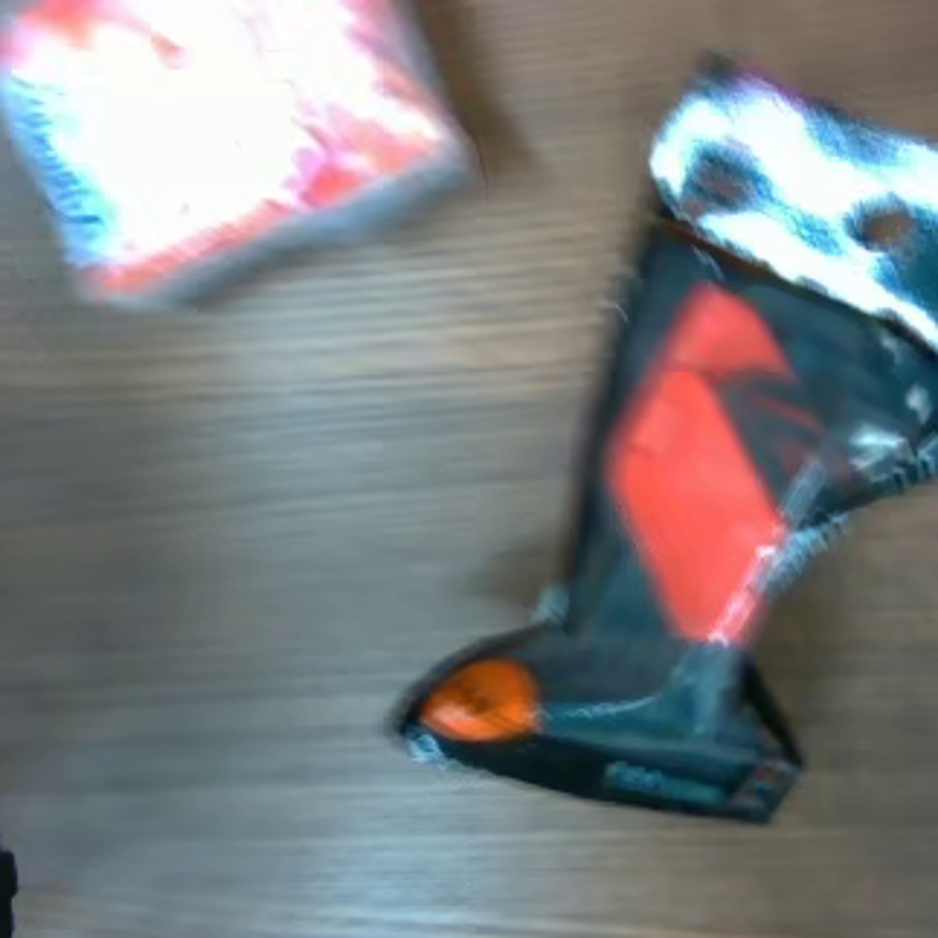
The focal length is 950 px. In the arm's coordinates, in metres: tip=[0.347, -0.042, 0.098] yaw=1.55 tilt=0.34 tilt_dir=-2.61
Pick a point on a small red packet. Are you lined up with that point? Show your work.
Small red packet: pixel (233, 126)
Going straight down, the gripper lands at: (553, 637)
Gap right in the picture: about -0.056 m
Gap up in the picture: about 0.089 m
Picture right, in the arm's axes = (cos(yaw), sin(yaw)) = (cos(1.55), sin(1.55)) = (0.021, 1.000)
Picture up, in the arm's axes = (-sin(yaw), cos(yaw)) = (-1.000, 0.021)
Move = gap right * picture right + gap up * picture up = -0.056 * (0.021, 1.000) + 0.089 * (-1.000, 0.021) = (-0.090, -0.054) m
New position = tip + move = (0.347, -0.042) + (-0.090, -0.054) = (0.257, -0.096) m
Length of the move = sqrt((-0.090)^2 + (-0.054)^2) = 0.105 m
Lined up (within 0.02 m)? 0.105 >= 0.02, so no
